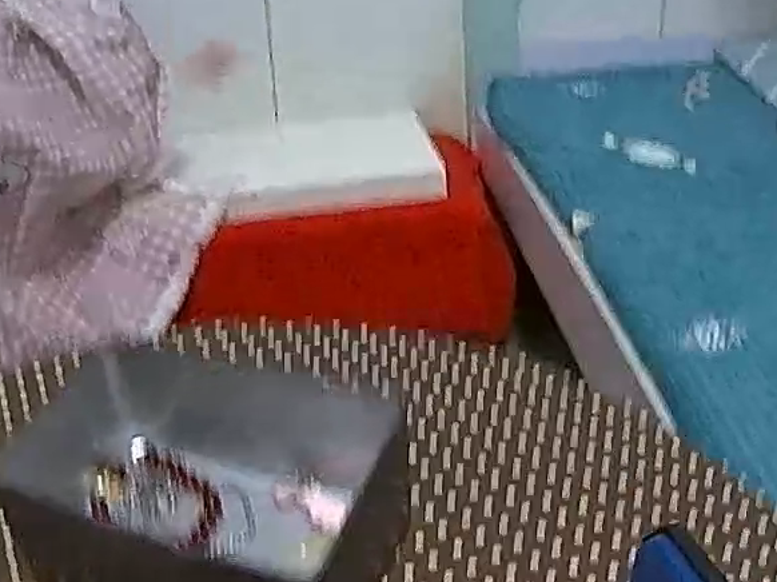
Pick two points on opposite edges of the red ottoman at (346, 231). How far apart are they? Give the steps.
True span: about 46.4 cm
Edges: (229, 224), (506, 241)
Span in pixels = sqrt((506 - 229)^2 + (241 - 224)^2) = 278 px
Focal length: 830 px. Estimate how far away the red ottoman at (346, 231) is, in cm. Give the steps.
Distance = focal length * true span / span in pixels = 830 * 46.4 / 278 = 138.5 cm
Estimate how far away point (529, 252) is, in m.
1.288
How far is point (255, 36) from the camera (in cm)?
150.3
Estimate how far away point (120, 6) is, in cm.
120.9
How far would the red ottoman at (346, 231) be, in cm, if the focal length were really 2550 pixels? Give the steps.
Distance = focal length * true span / span in pixels = 2550 * 46.4 / 278 = 425.6 cm
